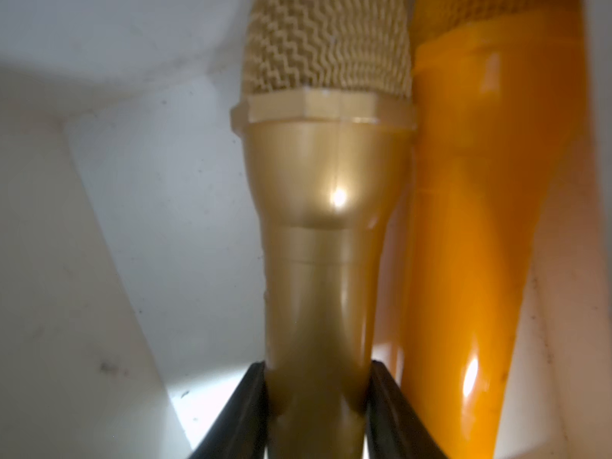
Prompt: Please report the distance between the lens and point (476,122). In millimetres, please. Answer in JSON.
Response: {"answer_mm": 64}

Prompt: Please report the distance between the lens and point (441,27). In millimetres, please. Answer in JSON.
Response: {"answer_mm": 63}

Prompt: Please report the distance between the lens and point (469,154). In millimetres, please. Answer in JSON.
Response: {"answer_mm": 66}

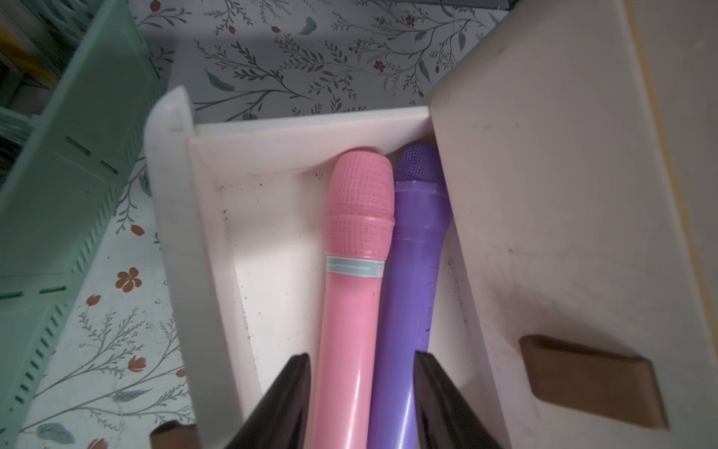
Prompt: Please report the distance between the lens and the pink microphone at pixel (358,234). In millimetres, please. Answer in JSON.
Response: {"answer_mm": 143}

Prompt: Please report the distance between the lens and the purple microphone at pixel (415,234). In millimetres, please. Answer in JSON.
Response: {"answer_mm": 156}

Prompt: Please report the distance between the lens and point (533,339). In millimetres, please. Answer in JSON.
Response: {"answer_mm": 102}

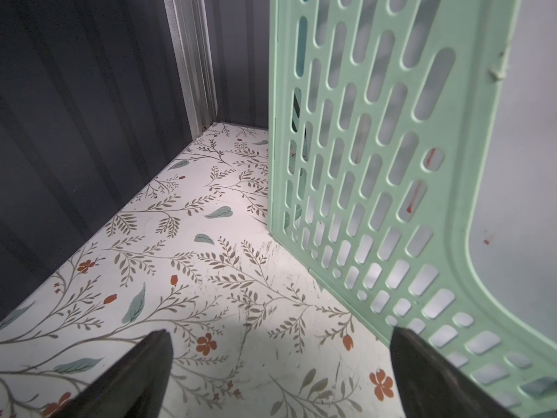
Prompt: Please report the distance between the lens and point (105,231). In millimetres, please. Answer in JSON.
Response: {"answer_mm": 251}

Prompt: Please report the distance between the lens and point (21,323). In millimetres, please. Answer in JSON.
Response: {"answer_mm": 182}

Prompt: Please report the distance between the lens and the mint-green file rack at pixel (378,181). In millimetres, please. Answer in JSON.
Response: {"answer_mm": 127}

